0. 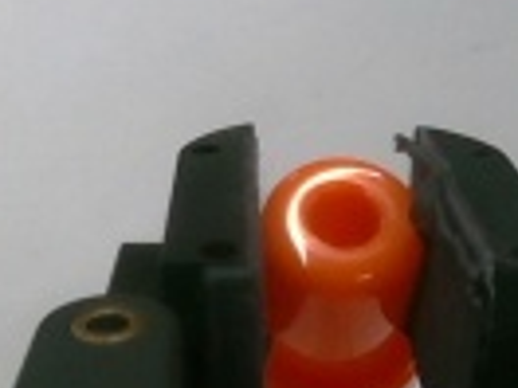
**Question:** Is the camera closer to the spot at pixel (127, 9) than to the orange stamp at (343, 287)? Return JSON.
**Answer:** {"estimate": false}

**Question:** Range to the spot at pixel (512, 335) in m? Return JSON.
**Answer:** {"estimate_m": 0.076}

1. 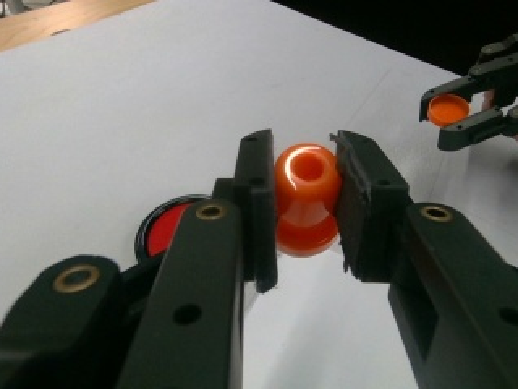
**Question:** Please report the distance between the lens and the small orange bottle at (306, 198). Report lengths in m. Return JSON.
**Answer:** {"estimate_m": 0.093}

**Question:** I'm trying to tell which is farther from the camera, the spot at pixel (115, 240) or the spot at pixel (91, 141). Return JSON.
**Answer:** {"estimate": "spot at pixel (91, 141)"}

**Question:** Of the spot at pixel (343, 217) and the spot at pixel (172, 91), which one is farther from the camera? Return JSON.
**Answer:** {"estimate": "spot at pixel (172, 91)"}

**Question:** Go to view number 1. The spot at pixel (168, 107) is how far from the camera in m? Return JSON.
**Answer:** {"estimate_m": 0.306}

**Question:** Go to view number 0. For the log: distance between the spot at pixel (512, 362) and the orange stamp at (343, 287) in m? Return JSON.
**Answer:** {"estimate_m": 0.024}

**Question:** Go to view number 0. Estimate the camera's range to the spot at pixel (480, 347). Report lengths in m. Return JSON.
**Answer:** {"estimate_m": 0.077}

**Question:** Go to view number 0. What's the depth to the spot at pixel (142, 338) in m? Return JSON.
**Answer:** {"estimate_m": 0.070}

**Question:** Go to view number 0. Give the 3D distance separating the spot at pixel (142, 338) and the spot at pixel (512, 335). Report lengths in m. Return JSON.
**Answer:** {"estimate_m": 0.033}

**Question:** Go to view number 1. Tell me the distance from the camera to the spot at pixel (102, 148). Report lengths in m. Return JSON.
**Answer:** {"estimate_m": 0.264}

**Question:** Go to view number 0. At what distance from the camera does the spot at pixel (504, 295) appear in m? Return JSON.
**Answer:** {"estimate_m": 0.075}

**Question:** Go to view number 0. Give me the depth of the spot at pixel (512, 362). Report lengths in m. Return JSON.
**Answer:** {"estimate_m": 0.077}

